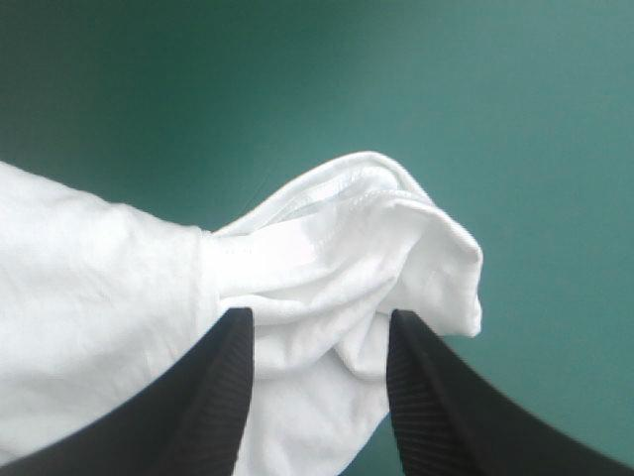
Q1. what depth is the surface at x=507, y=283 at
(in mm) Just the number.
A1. 239

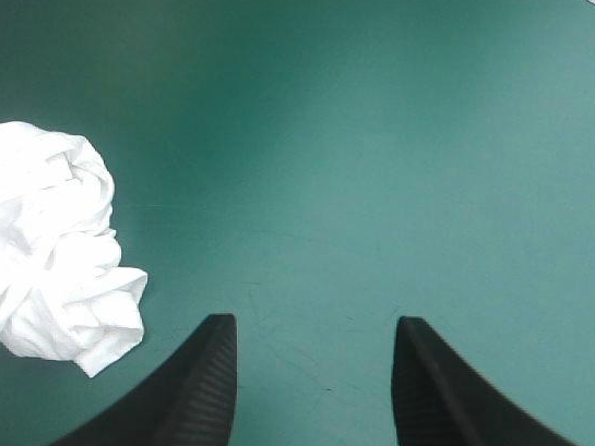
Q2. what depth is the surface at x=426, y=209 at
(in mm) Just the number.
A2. 465

